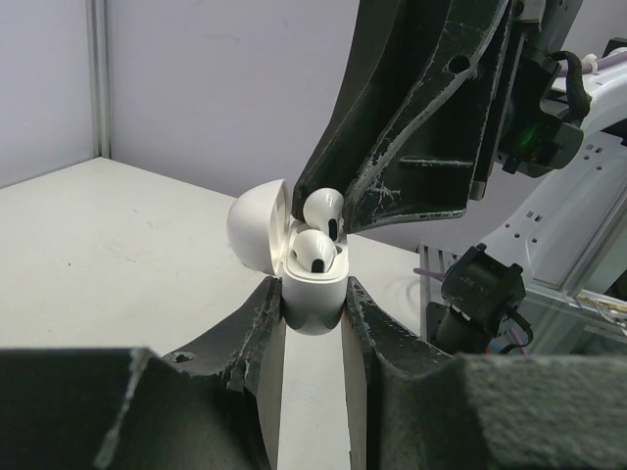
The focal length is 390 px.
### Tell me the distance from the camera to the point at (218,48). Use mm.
717 mm.

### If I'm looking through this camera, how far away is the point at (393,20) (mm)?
160 mm.

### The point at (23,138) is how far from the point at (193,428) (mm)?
812 mm.

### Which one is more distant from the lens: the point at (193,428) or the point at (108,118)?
The point at (108,118).

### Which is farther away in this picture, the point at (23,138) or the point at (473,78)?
The point at (23,138).

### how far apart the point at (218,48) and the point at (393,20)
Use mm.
653 mm.

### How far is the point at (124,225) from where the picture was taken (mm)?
607 mm.

